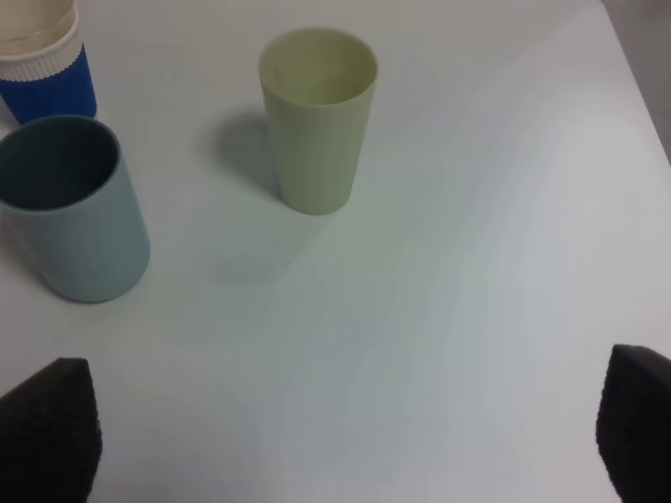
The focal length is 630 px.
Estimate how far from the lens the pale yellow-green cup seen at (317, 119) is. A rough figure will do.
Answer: 36 centimeters
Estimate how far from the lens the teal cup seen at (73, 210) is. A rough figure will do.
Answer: 32 centimeters
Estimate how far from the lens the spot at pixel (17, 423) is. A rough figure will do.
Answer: 9 centimeters
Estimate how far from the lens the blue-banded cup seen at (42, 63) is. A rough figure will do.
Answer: 41 centimeters
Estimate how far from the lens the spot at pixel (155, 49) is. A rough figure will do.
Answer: 55 centimeters
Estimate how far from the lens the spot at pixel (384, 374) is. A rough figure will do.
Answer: 37 centimeters
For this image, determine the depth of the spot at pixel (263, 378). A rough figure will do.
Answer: 37 centimeters
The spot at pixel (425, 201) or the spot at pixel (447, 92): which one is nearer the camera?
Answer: the spot at pixel (425, 201)
